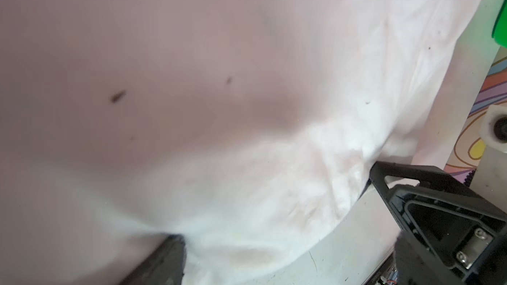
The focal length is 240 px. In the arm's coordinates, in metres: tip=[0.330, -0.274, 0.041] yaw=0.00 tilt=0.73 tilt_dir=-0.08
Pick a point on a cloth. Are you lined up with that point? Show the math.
Cloth: at (102, 24)
Going straight down, the gripper lands at: (242, 199)
Gap right in the image ≈ -0.030 m
Gap up in the image ≈ 0.079 m
Image right, in the arm's axes = (cos(yaw), sin(yaw)) = (cos(0.00), sin(0.00)) = (1.000, 0.000)
Image up, in the arm's axes = (-sin(yaw), cos(yaw)) = (0.000, 1.000)
Move = gap right × image right + gap up × image up = -0.030 × (1.000, 0.000) + 0.079 × (0.000, 1.000) = (-0.030, 0.079) m
New position = tip + move = (0.330, -0.274) + (-0.030, 0.079) = (0.300, -0.195) m
Length of the move = √((-0.030)² + 0.079²) = 0.085 m
Lined up (within 0.02 m)? 0.085 ≥ 0.02, so no
